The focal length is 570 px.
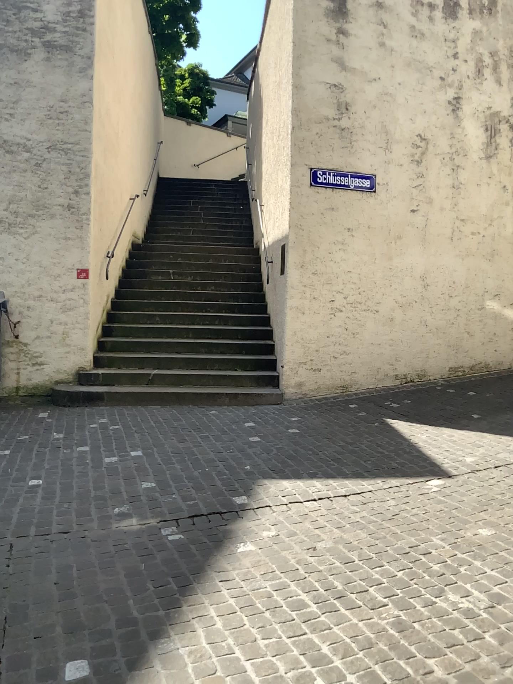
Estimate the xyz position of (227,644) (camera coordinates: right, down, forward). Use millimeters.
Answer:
(-120, 1196, 2240)

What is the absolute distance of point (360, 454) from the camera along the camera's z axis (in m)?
4.82

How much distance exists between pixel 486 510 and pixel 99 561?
7.74ft

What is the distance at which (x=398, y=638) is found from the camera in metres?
2.29

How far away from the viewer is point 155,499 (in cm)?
390

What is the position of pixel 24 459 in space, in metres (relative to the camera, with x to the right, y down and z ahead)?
(-1.91, 0.98, 4.66)

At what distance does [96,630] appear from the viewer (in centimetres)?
235

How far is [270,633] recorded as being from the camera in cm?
231

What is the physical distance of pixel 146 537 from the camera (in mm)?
3301

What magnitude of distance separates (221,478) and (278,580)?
162 centimetres

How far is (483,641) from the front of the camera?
2277 millimetres

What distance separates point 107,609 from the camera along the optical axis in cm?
252

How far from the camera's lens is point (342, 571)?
2.83 m

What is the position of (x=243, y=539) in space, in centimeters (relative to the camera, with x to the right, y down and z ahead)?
(-8, 114, 325)
